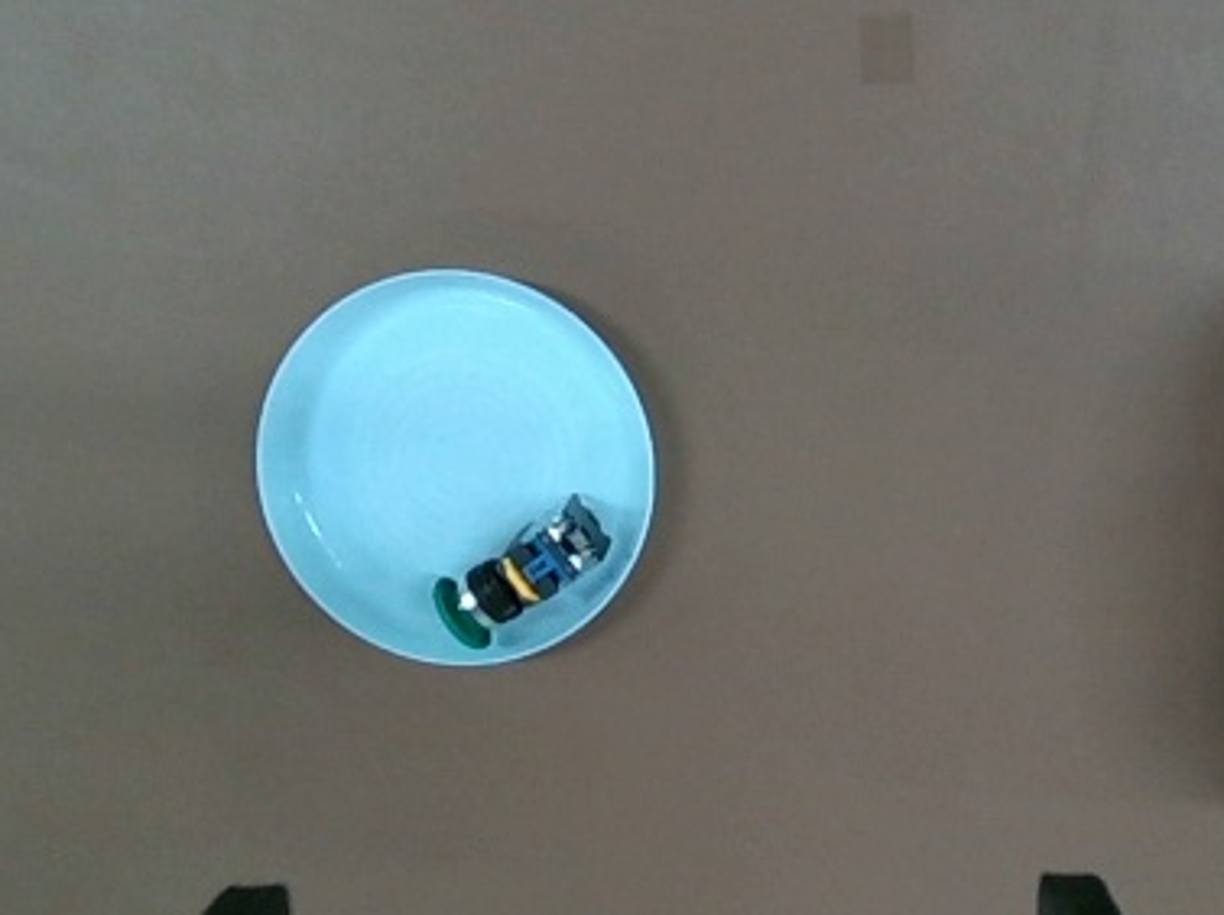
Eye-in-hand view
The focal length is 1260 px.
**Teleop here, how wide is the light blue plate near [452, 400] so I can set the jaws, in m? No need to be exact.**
0.19 metres or so.

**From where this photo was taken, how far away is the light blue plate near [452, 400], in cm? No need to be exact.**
Around 60 centimetres.

